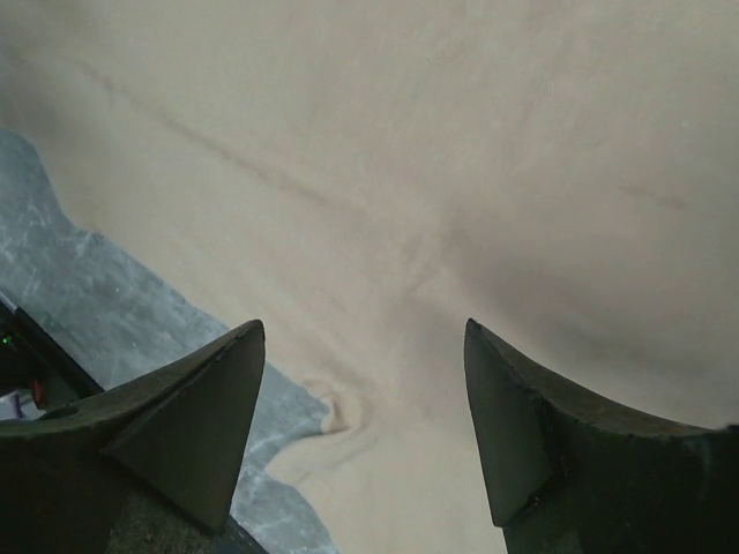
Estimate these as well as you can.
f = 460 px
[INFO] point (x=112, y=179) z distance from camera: 297 mm.
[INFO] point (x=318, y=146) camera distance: 212 mm.
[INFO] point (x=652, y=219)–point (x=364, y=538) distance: 246 mm.
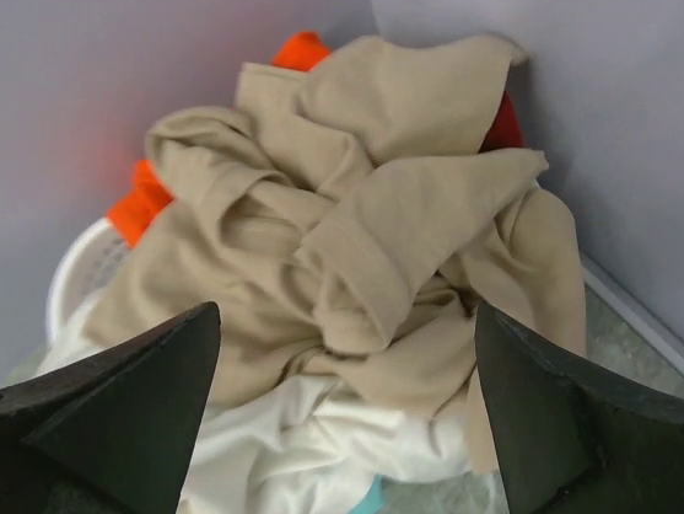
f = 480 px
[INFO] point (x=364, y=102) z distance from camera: 295 mm.
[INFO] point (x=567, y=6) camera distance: 226 mm.
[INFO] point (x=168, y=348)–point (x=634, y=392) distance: 96 mm.
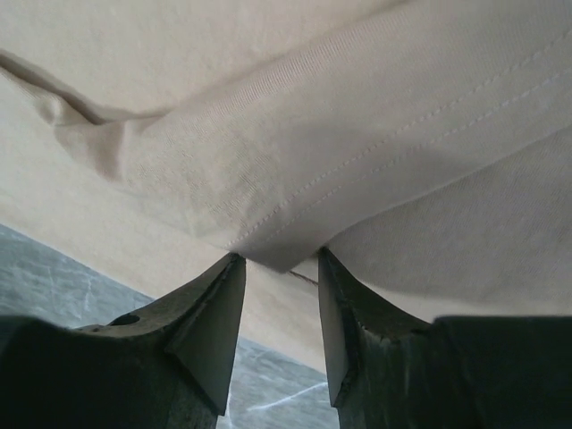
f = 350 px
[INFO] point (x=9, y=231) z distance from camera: 226 mm.
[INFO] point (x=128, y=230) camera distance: 182 mm.
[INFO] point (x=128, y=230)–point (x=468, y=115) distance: 163 mm.
